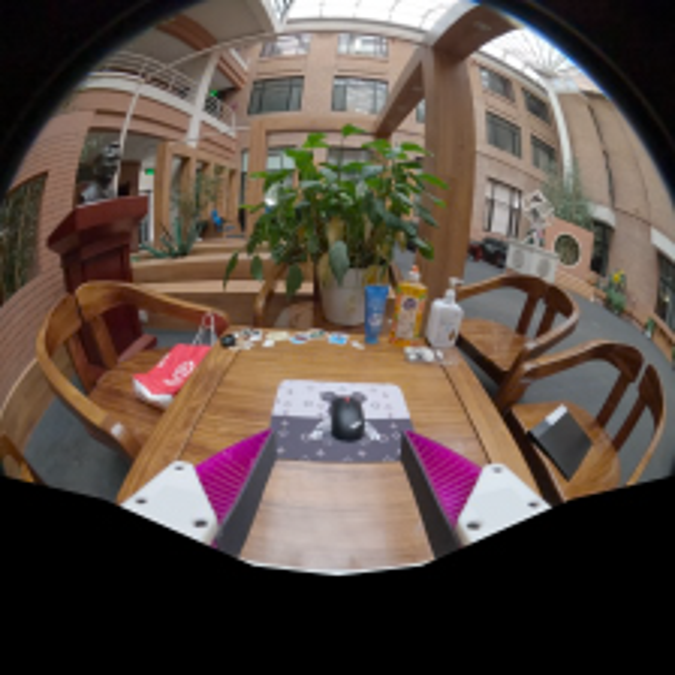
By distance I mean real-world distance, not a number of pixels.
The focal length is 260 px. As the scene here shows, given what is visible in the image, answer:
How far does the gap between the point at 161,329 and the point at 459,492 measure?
2.703 metres

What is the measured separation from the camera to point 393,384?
0.569 m

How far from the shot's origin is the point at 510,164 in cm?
522.7

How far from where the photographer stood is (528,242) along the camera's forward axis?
15.993 ft

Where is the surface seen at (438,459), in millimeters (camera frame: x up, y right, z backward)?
(-63, 52, -119)

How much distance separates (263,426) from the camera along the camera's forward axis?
433 millimetres

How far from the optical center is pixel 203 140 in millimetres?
4291

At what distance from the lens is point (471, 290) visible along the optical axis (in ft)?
4.480

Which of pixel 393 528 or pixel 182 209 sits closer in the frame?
pixel 393 528

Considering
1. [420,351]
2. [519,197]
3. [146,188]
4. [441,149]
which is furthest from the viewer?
[519,197]

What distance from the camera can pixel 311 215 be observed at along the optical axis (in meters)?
0.984

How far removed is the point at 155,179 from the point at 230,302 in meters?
4.562

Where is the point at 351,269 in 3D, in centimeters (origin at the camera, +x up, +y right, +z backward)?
(27.6, 5.4, -106.0)

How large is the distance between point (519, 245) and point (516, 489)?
6.519m

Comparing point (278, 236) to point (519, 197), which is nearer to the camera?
point (278, 236)

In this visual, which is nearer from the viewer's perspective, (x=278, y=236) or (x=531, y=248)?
(x=278, y=236)

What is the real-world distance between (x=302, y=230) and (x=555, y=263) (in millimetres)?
5746

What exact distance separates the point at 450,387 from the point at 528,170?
9.046 m

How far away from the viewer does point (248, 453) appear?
0.131 metres

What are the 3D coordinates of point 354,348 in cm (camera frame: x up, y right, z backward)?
(-3.0, 4.3, -70.6)

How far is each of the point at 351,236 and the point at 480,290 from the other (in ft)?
2.726

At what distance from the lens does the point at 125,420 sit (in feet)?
1.863

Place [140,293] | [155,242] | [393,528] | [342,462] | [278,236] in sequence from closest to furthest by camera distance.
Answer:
[393,528] → [342,462] → [140,293] → [278,236] → [155,242]
